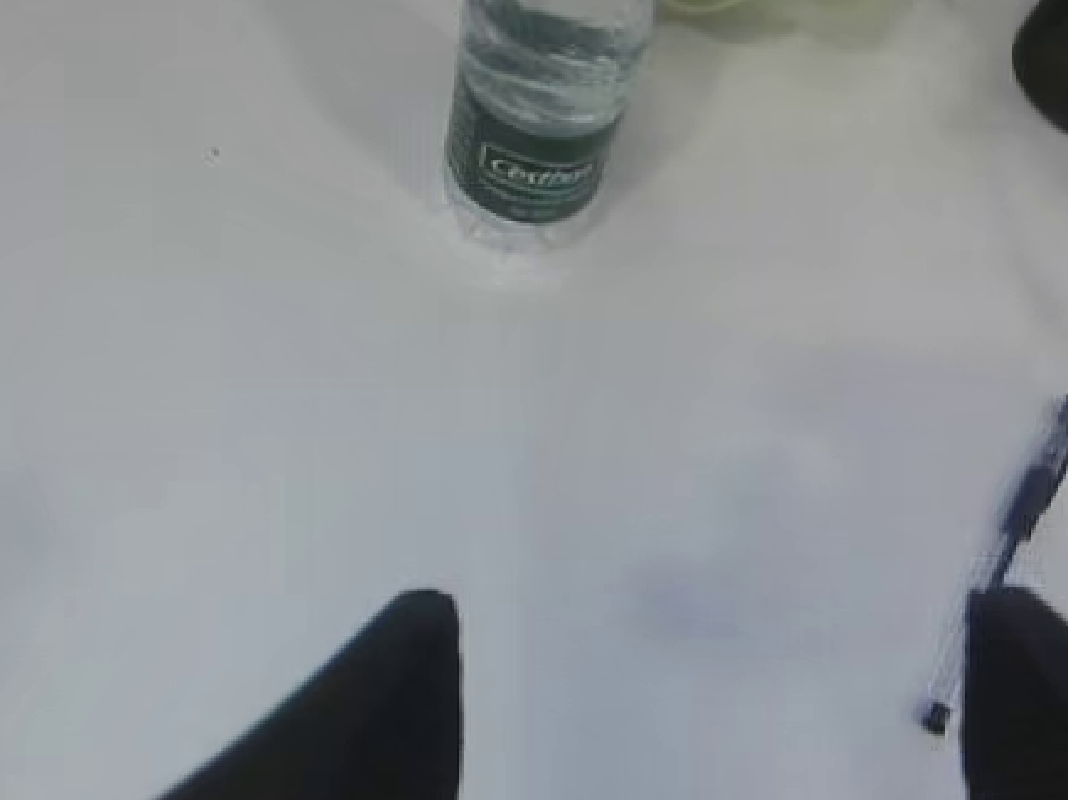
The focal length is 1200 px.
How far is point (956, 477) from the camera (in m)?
0.462
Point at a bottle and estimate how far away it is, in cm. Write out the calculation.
Position in the image: (558, 3)
Endpoints: (462, 16), (647, 39)
Size in the image = sqrt((647 - 462)^2 + (39 - 16)^2) = 186 px
True size ≈ 5.7 cm
Distance = focal length * true size / size in the image = 1200 * 5.7 / 186 = 36.8 cm
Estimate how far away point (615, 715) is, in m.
0.393
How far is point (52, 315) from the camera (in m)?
0.401
